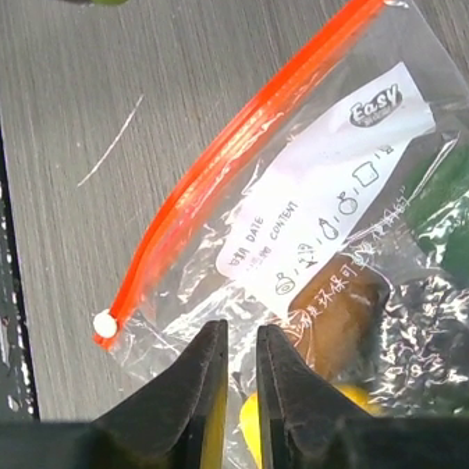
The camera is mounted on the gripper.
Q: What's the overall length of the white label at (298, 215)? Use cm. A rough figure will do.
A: 13 cm.
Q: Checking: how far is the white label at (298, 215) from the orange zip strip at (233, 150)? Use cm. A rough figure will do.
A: approx 5 cm
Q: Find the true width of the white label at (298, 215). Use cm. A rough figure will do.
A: Maybe 5 cm.
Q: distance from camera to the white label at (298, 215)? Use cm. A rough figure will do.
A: Maybe 27 cm.
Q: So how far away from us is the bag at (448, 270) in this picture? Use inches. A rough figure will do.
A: That's 10 in.
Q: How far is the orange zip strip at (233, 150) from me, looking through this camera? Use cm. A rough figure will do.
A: I'd say 25 cm.
